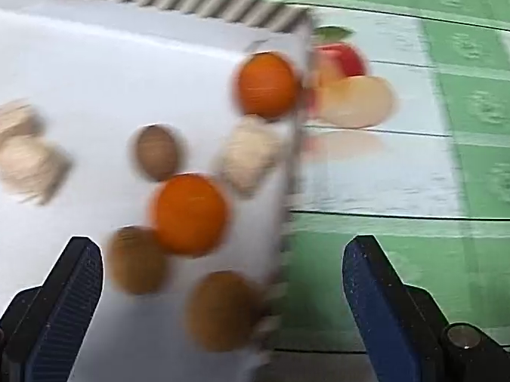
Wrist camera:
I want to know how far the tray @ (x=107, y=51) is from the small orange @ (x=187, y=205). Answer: They're about 11.2 centimeters apart.
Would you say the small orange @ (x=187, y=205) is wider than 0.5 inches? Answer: yes
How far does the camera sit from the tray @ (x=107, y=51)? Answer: 23.9 centimeters.
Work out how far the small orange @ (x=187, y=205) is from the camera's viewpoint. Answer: About 16.4 centimeters from the camera.
